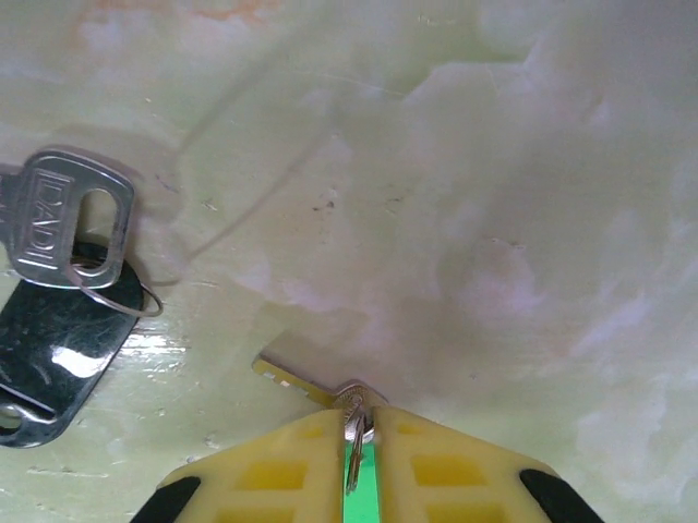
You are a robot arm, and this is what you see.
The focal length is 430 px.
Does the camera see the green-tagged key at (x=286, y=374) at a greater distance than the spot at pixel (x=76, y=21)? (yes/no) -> Yes
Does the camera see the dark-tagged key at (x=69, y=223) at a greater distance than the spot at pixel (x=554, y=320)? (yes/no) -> No
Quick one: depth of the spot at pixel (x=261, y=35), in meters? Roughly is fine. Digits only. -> 0.08
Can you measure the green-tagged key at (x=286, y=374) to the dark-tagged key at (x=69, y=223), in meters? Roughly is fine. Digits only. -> 0.05
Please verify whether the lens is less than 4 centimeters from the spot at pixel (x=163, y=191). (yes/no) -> No
